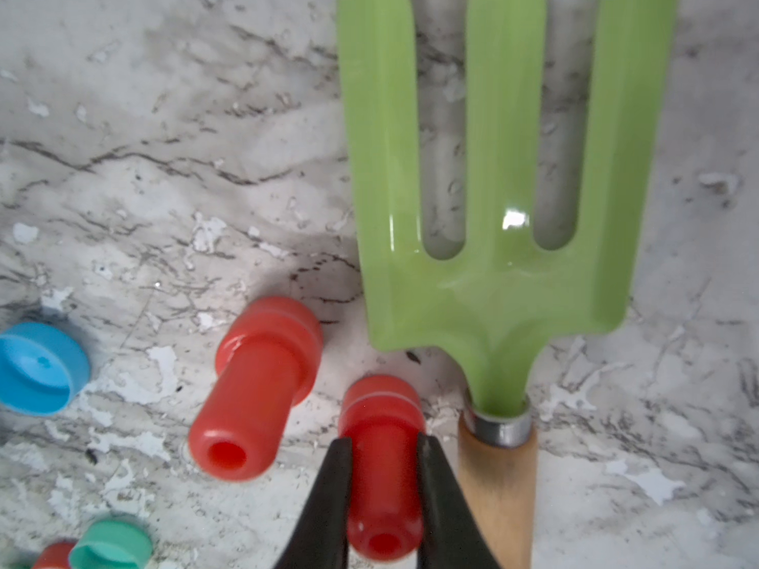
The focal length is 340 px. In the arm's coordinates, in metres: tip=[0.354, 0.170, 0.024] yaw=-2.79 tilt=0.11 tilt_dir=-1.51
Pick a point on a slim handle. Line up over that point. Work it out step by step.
Slim handle: pixel (497, 472)
Spot straight below the gripper: (377, 460)
Offset right in the image: about 0.033 m
Offset up in the image: about -0.001 m
Image right, in the arm's axes = (cos(yaw), sin(yaw)) = (cos(-2.79), sin(-2.79)) = (-0.939, -0.344)
Image up, in the arm's axes = (-sin(yaw), cos(yaw)) = (0.344, -0.939)
Move = offset right * image right + offset up * image up = 0.033 * (-0.939, -0.344) + (-0.001) * (0.344, -0.939) = (-0.031, -0.010) m
New position = tip + move = (0.354, 0.170) + (-0.031, -0.010) = (0.323, 0.160) m
Distance to move = sqrt((-0.031)^2 + (-0.010)^2) = 0.033 m
Already lined up (within 0.02 m)? 0.033 >= 0.02, so no
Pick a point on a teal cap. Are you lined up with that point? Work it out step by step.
Teal cap: pixel (115, 548)
Spot straight below the gripper: (377, 460)
Offset right in the image: about -0.098 m
Offset up in the image: about -0.057 m
Image right, in the arm's axes = (cos(yaw), sin(yaw)) = (cos(-2.79), sin(-2.79)) = (-0.939, -0.344)
Image up, in the arm's axes = (-sin(yaw), cos(yaw)) = (0.344, -0.939)
Move = offset right * image right + offset up * image up = -0.098 * (-0.939, -0.344) + (-0.057) * (0.344, -0.939) = (0.072, 0.087) m
New position = tip + move = (0.354, 0.170) + (0.072, 0.087) = (0.426, 0.257) m
Distance to move = sqrt(0.072^2 + 0.087^2) = 0.113 m
Lined up (within 0.02 m)? 0.113 >= 0.02, so no
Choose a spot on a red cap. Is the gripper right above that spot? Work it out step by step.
Red cap: pixel (268, 354)
Spot straight below the gripper: (377, 460)
Offset right in the image: about -0.026 m
Offset up in the image: about 0.034 m
Image right, in the arm's axes = (cos(yaw), sin(yaw)) = (cos(-2.79), sin(-2.79)) = (-0.939, -0.344)
Image up, in the arm's axes = (-sin(yaw), cos(yaw)) = (0.344, -0.939)
Move = offset right * image right + offset up * image up = -0.026 * (-0.939, -0.344) + 0.034 * (0.344, -0.939) = (0.036, -0.023) m
New position = tip + move = (0.354, 0.170) + (0.036, -0.023) = (0.390, 0.147) m
Distance to move = sqrt(0.036^2 + (-0.023)^2) = 0.043 m
Lined up (within 0.02 m)? 0.043 >= 0.02, so no
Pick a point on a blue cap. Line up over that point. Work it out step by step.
Blue cap: pixel (30, 365)
Spot straight below the gripper: (377, 460)
Offset right in the image: about -0.106 m
Offset up in the image: about 0.016 m
Image right, in the arm's axes = (cos(yaw), sin(yaw)) = (cos(-2.79), sin(-2.79)) = (-0.939, -0.344)
Image up, in the arm's axes = (-sin(yaw), cos(yaw)) = (0.344, -0.939)
Move = offset right * image right + offset up * image up = -0.106 * (-0.939, -0.344) + 0.016 * (0.344, -0.939) = (0.105, 0.021) m
New position = tip + move = (0.354, 0.170) + (0.105, 0.021) = (0.459, 0.191) m
Distance to move = sqrt(0.105^2 + 0.021^2) = 0.107 m
Already lined up (within 0.02 m)? 0.107 >= 0.02, so no
